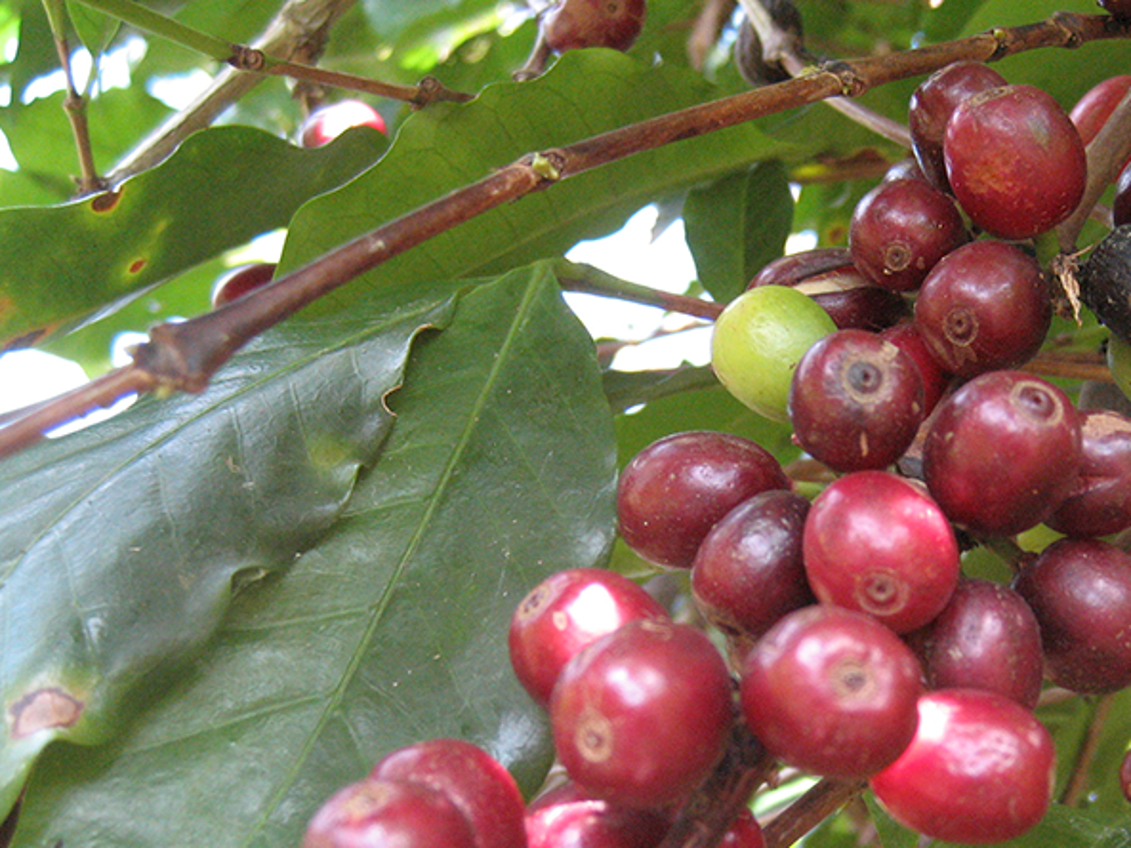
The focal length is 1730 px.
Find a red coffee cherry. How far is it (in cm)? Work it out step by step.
Location: (971, 770)
Opposite edges: (874, 795), (1055, 747)
Apparent size = sqrt((1055 - 874)**2 + (795 - 747)**2) = 187 px
True size ~ 1.5 cm
Depth = focal length * true size / apparent size = 1730 * 1.5 / 187 = 13.9 cm
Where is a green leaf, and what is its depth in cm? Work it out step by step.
Location: (512, 138)
Opposite edges: (287, 248), (756, 130)
Apparent size = sqrt((756 - 287)**2 + (248 - 130)**2) = 484 px
True size ~ 6.5 cm
Depth = focal length * true size / apparent size = 1730 * 6.5 / 484 = 23.2 cm
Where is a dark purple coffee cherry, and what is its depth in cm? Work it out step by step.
Location: (832, 692)
Opposite edges: (748, 660), (914, 723)
Apparent size = sqrt((914 - 748)**2 + (723 - 660)**2) = 178 px
True size ~ 1.3 cm
Depth = focal length * true size / apparent size = 1730 * 1.3 / 178 = 12.6 cm
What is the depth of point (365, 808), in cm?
12.3
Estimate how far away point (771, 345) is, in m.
0.179
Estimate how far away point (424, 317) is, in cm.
20.8
